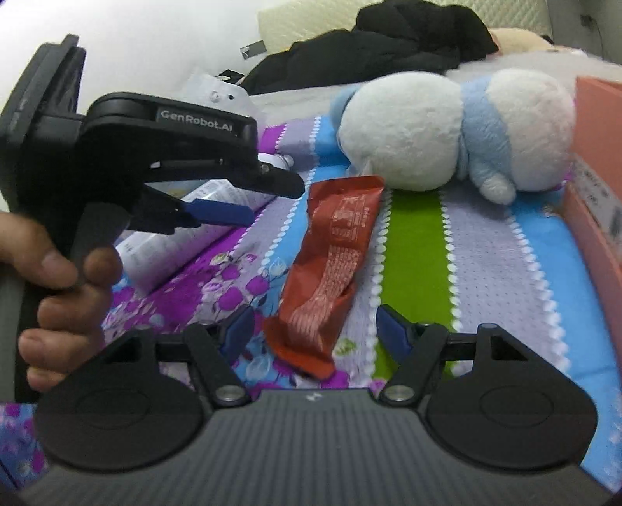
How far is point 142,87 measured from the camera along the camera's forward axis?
46.00 inches

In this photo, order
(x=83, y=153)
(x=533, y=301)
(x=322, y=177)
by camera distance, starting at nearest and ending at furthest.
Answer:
(x=83, y=153) → (x=533, y=301) → (x=322, y=177)

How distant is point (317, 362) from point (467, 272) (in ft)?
0.377

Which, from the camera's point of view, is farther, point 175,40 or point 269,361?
point 175,40

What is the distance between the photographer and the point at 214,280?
247 mm

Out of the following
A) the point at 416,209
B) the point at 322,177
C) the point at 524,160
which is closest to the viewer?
the point at 524,160

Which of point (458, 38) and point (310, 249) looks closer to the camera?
point (310, 249)

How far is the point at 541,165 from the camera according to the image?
0.173 metres

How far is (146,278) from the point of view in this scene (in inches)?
9.67

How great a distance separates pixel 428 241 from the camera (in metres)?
0.212

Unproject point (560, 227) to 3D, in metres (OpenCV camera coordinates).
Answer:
(0.195, -0.010, 0.169)

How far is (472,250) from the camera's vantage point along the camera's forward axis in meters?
0.190

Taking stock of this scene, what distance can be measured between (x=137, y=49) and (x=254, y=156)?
1.648 metres

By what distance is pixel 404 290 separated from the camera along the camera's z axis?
0.184 m

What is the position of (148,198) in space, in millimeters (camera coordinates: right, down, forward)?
(-124, -31, 188)

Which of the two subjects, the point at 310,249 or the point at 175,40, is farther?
the point at 175,40

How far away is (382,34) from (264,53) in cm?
135.0

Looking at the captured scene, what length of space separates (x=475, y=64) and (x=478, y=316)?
2.182 feet

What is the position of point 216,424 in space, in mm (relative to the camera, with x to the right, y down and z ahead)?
(-19, 36, 45)

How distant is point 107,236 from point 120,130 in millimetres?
57

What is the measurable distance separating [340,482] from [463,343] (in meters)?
0.066

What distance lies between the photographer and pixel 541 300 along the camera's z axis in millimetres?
135

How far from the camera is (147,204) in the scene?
7.37 inches
